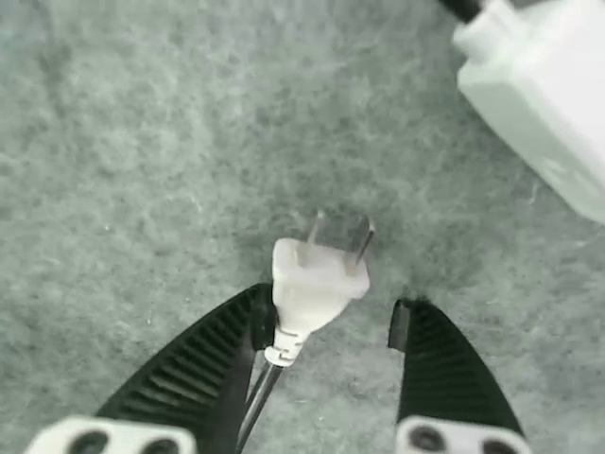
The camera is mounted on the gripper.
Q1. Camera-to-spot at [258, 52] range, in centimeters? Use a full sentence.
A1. Seen from the camera, the spot at [258, 52] lies at a depth of 9.3 cm.

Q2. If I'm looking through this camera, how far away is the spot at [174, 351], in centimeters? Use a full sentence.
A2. The picture puts the spot at [174, 351] at a depth of 9.6 cm.

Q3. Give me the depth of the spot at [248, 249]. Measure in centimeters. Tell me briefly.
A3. The spot at [248, 249] is at a depth of 11.2 cm.

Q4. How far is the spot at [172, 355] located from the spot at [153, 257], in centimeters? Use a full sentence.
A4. The distance of the spot at [172, 355] from the spot at [153, 257] is about 3.0 cm.

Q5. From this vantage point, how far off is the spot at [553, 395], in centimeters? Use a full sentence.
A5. Seen from the camera, the spot at [553, 395] lies at a depth of 12.9 cm.

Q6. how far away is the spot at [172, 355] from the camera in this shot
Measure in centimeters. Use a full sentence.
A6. The picture puts the spot at [172, 355] at a depth of 9.5 cm.

